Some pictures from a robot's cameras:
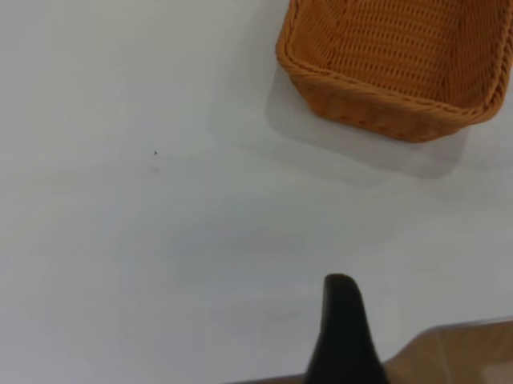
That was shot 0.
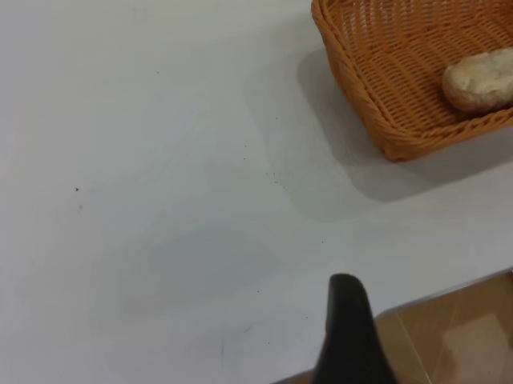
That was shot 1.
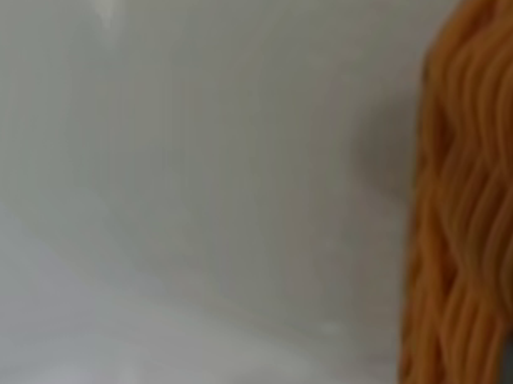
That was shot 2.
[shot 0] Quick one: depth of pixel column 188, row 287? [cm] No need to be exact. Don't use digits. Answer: forty-three centimetres
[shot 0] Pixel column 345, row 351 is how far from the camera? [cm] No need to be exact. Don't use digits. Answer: nine centimetres
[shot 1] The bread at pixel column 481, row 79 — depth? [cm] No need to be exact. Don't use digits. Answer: forty-five centimetres
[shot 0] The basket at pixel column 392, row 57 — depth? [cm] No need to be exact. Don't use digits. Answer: fifty-three centimetres
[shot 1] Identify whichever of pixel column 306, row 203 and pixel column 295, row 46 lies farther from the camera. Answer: pixel column 295, row 46
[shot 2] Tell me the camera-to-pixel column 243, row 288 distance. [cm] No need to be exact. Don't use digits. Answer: twenty-four centimetres
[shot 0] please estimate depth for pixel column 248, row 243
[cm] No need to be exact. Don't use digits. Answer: forty-five centimetres
